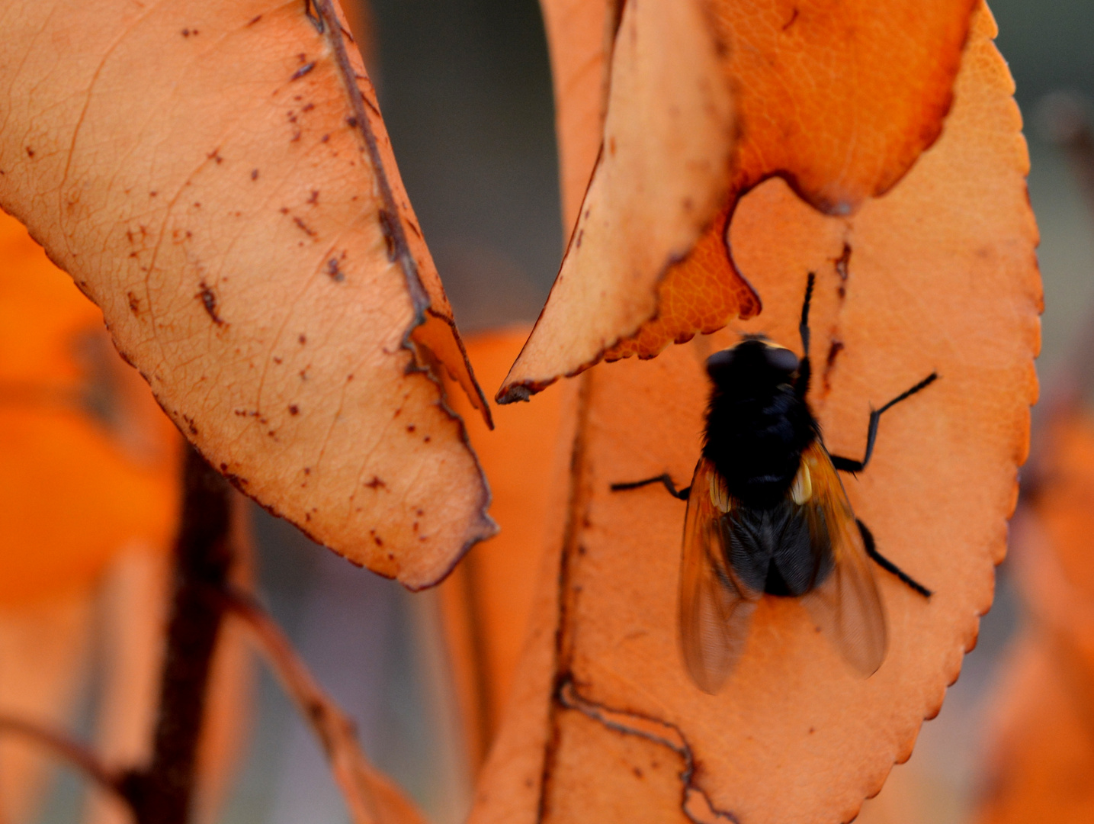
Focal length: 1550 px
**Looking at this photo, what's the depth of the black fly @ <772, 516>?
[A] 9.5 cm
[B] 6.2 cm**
[B] 6.2 cm

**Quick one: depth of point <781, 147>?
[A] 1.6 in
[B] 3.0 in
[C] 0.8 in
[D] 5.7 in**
[A] 1.6 in

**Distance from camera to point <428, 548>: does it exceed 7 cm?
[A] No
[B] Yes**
[A] No

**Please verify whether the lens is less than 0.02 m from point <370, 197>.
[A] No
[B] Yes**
[A] No

